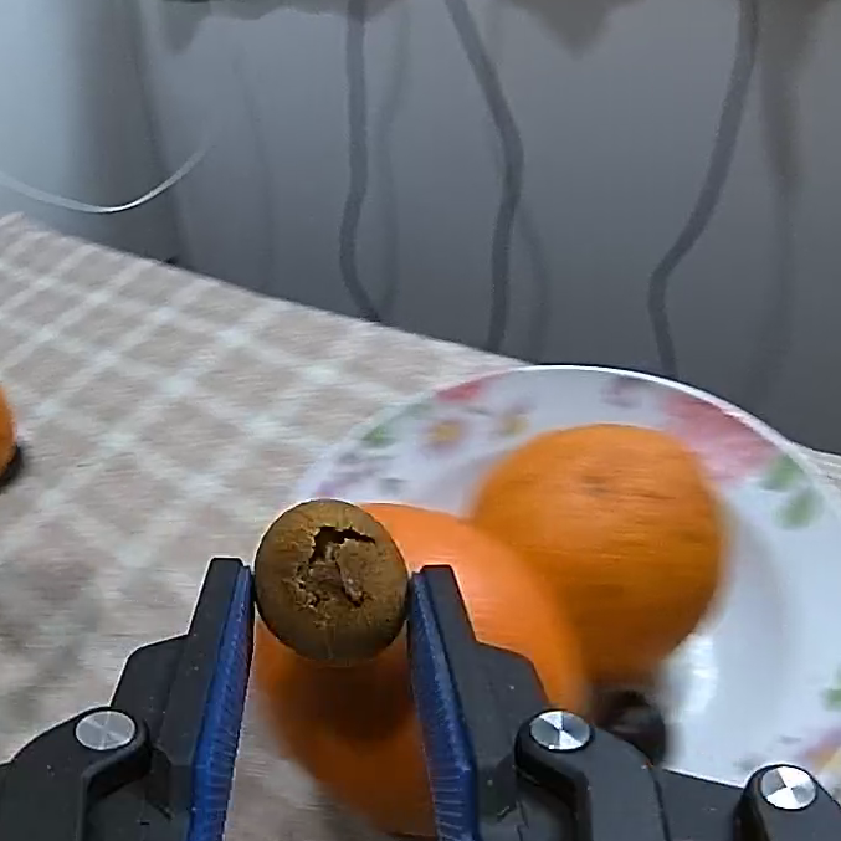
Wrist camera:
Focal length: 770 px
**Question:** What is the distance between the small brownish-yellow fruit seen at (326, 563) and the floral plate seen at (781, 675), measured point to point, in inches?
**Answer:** 5.9 in.

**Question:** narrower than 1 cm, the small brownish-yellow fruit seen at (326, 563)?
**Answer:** No.

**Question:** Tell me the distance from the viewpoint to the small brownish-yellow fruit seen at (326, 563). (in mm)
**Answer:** 114 mm.

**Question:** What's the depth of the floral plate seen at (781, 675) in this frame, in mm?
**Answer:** 173 mm.

